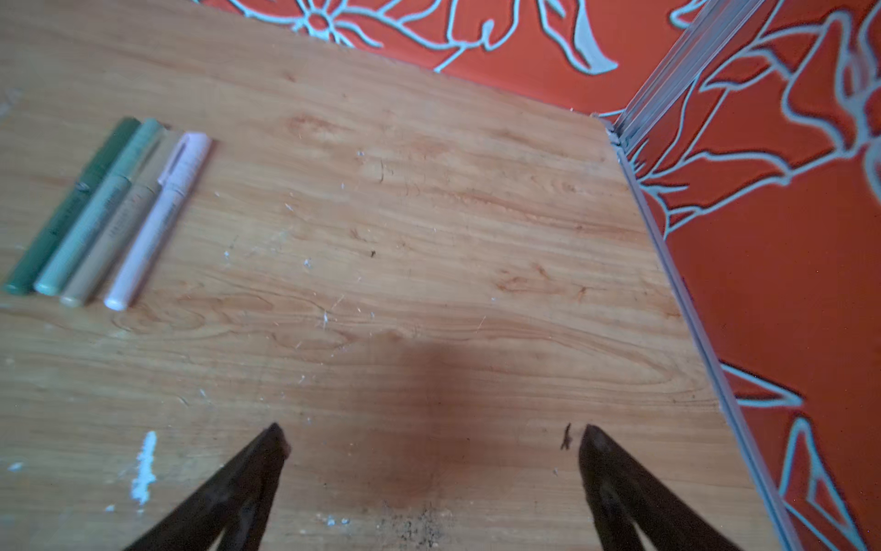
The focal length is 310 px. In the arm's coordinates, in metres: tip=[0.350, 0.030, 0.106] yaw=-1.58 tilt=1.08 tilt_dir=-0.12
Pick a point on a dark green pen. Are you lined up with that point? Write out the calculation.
Dark green pen: at (87, 186)
Going straight down, the gripper lands at: (390, 466)
Error right in the image ≈ -0.208 m
Error up in the image ≈ 0.141 m
Image right, in the arm's axes = (cos(yaw), sin(yaw)) = (cos(-1.58), sin(-1.58)) = (-0.009, -1.000)
Image up, in the arm's axes = (-sin(yaw), cos(yaw)) = (1.000, -0.009)
Move = error right × image right + error up × image up = -0.208 × (-0.009, -1.000) + 0.141 × (1.000, -0.009) = (0.143, 0.207) m
Target = tip + move = (0.350, 0.030) + (0.143, 0.207) = (0.493, 0.237) m
Length of the move = √(0.143² + 0.207²) = 0.252 m
Lined up (within 0.02 m)? 0.252 ≥ 0.02, so no
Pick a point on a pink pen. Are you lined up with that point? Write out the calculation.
Pink pen: at (191, 150)
Going straight down, the gripper lands at: (390, 466)
Error right in the image ≈ -0.165 m
Error up in the image ≈ 0.186 m
Image right, in the arm's axes = (cos(yaw), sin(yaw)) = (cos(-1.58), sin(-1.58)) = (-0.009, -1.000)
Image up, in the arm's axes = (-sin(yaw), cos(yaw)) = (1.000, -0.009)
Move = error right × image right + error up × image up = -0.165 × (-0.009, -1.000) + 0.186 × (1.000, -0.009) = (0.187, 0.163) m
Target = tip + move = (0.350, 0.030) + (0.187, 0.163) = (0.537, 0.193) m
Length of the move = √(0.187² + 0.163²) = 0.248 m
Lined up (within 0.02 m)? 0.248 ≥ 0.02, so no
